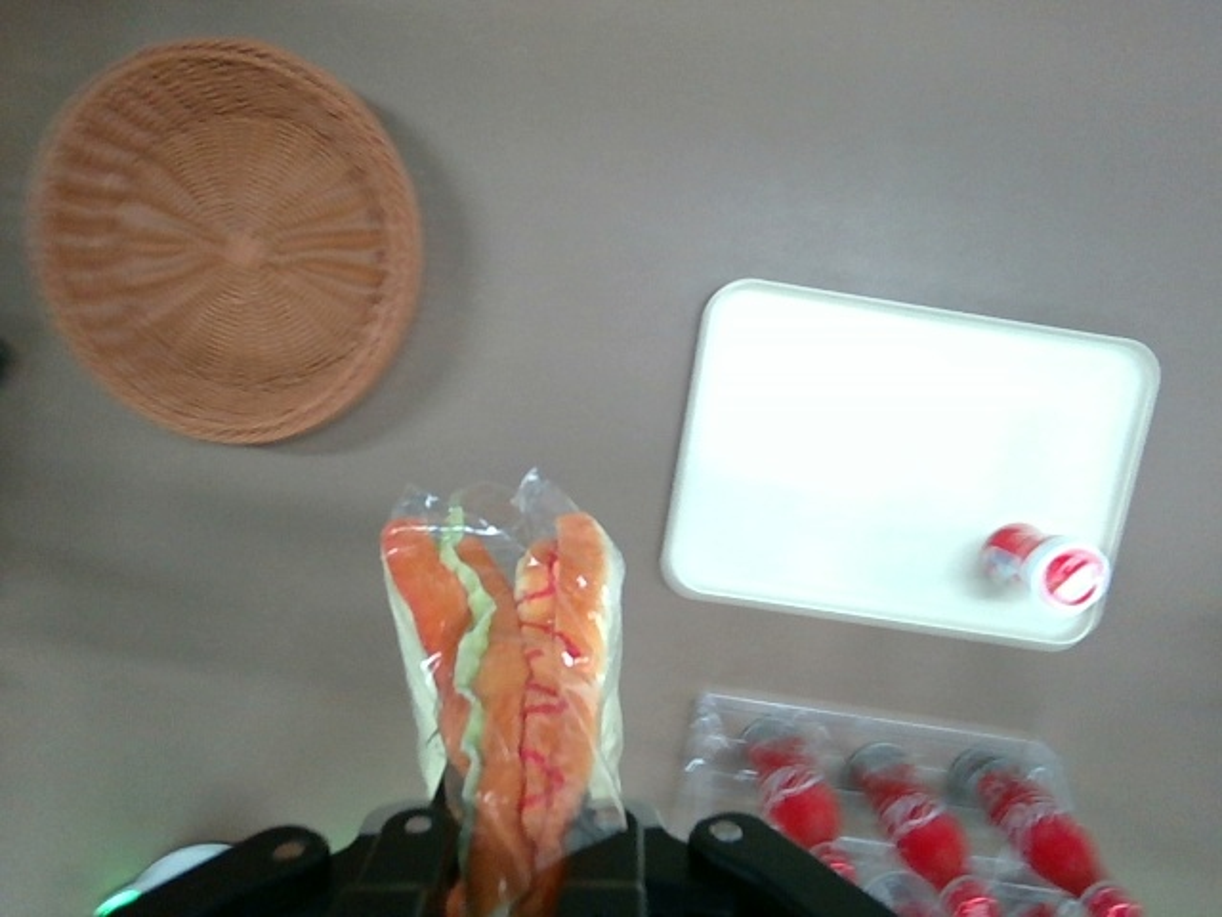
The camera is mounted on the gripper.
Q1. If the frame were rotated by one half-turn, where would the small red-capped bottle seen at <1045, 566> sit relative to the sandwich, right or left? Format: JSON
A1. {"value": "left"}

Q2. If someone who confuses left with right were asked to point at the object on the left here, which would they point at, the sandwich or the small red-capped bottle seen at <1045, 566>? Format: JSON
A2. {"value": "the small red-capped bottle"}

